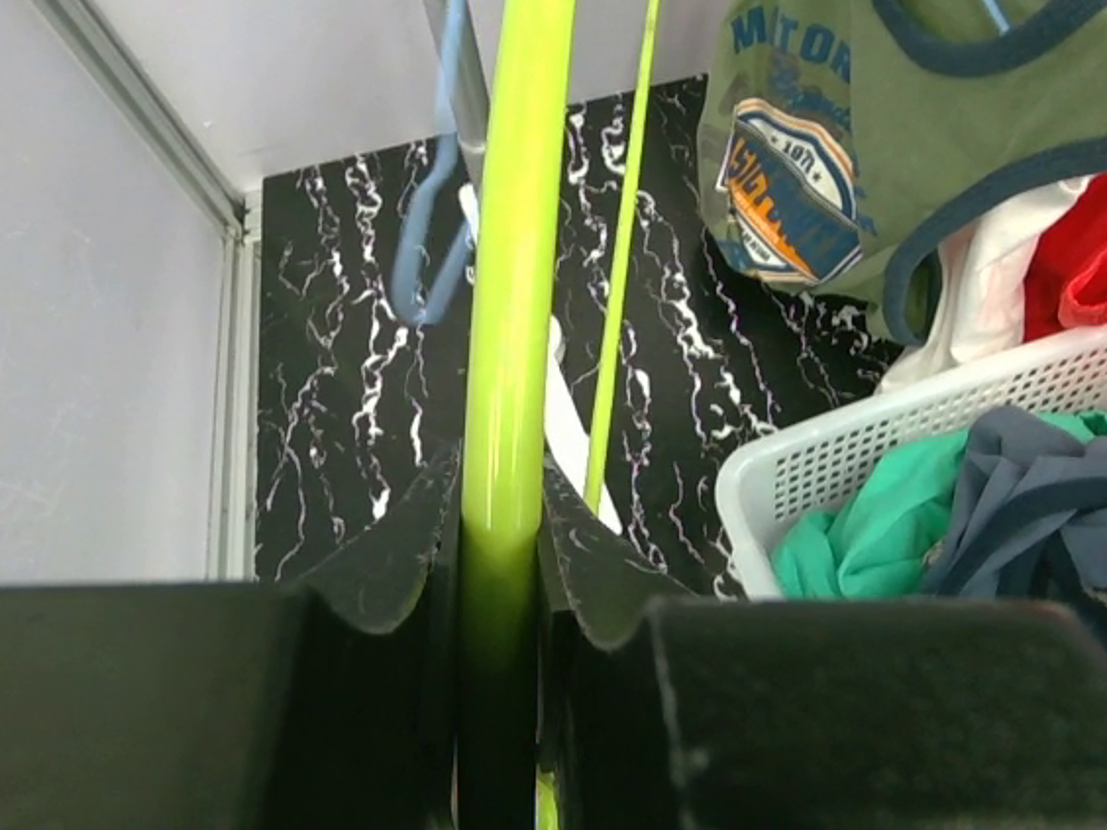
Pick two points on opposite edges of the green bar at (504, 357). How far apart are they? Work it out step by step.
Actual span ≈ 1.0 cm
Edge pixels: (471, 355), (546, 360)
Apparent span = √((546 − 471)² + (360 − 355)²) = 75 px
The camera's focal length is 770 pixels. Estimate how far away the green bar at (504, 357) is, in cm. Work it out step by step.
Depth = focal length × actual span ÷ apparent span = 770 × 1.0 ÷ 75 = 10.3 cm
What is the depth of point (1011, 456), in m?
0.476
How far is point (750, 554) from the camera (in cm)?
46.4
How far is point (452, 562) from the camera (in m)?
0.096
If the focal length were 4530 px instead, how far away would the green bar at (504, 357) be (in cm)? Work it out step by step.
Depth = focal length × actual span ÷ apparent span = 4530 × 1.0 ÷ 75 = 60.4 cm
